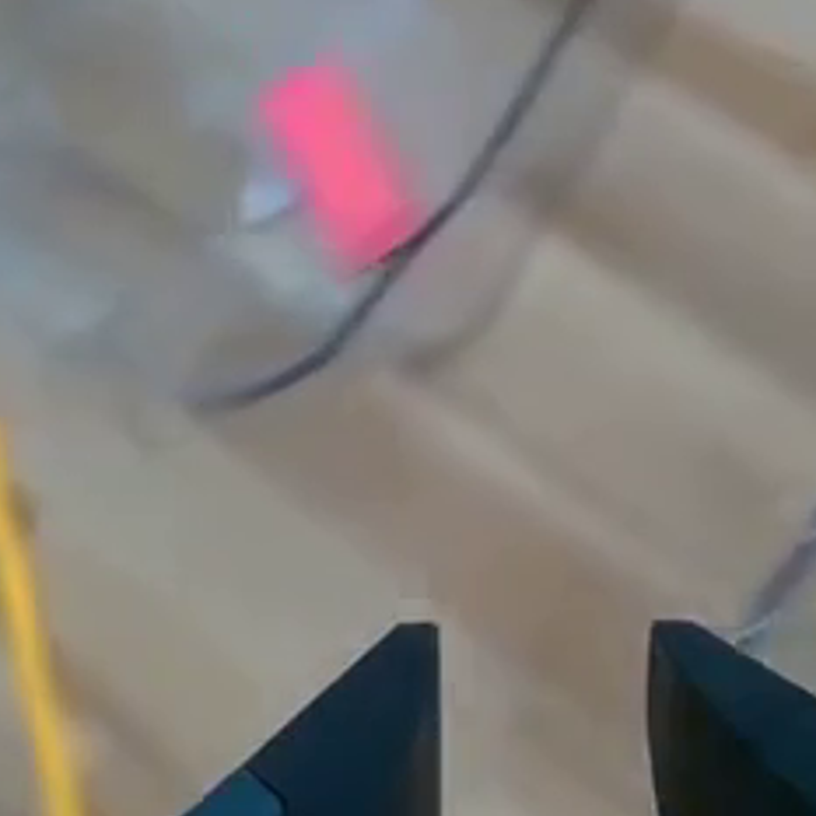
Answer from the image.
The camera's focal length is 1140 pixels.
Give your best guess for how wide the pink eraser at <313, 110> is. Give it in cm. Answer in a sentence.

Measured across, the pink eraser at <313, 110> comes to 2.6 centimetres.

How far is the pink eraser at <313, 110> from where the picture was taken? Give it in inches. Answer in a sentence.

Along the camera's viewing axis, the pink eraser at <313, 110> is 11.6 inches out.

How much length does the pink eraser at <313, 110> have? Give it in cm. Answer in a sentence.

The real-world length of the pink eraser at <313, 110> comes to approximately 5.6 centimetres.

